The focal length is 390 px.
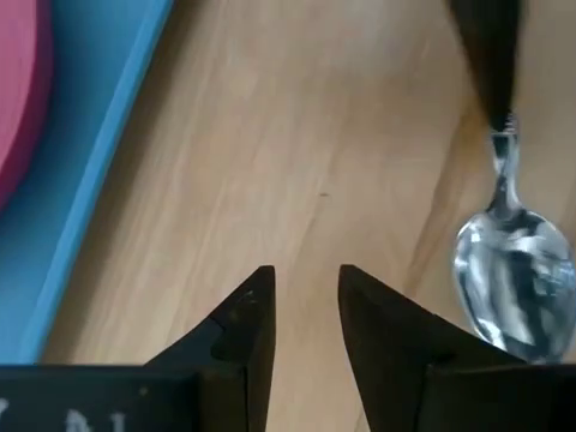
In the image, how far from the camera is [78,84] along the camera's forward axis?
208 mm

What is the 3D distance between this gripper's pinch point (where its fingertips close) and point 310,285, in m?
0.064

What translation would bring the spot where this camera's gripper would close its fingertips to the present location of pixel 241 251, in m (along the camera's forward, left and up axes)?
(0.071, 0.027, 0.004)

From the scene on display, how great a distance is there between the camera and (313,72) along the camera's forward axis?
0.600 feet

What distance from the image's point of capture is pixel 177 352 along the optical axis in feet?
0.198

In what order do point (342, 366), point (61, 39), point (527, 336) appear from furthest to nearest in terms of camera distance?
1. point (61, 39)
2. point (342, 366)
3. point (527, 336)

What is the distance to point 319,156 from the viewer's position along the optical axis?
0.178 m

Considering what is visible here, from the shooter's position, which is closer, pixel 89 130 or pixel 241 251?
pixel 241 251

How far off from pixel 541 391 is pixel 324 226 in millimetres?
138

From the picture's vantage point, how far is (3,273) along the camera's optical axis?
0.205 m

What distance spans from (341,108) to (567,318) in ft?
0.397

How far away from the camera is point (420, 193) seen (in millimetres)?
167

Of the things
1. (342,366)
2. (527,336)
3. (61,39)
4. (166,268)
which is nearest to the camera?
(527,336)

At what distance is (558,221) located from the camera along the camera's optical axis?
0.155 meters

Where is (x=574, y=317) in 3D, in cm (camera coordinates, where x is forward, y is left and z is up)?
(14.5, -10.5, -3.7)

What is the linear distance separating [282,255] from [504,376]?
0.137 meters

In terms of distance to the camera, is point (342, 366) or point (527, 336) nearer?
point (527, 336)

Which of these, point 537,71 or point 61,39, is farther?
point 61,39

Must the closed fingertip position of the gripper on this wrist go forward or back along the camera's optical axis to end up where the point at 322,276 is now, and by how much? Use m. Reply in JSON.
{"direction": "forward", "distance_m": 0.062}

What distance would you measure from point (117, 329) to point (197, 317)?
4.4 centimetres

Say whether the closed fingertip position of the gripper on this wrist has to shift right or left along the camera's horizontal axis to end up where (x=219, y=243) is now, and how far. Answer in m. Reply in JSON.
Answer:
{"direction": "left", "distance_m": 0.038}

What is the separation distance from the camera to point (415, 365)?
6.1 centimetres

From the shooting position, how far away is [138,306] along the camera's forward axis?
189mm

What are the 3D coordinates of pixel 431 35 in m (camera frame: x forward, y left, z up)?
(0.173, -0.063, 0.079)

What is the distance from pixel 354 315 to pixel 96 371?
65 millimetres

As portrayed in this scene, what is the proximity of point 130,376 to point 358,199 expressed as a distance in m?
0.147

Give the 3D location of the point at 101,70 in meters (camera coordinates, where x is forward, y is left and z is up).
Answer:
(0.206, 0.101, 0.079)
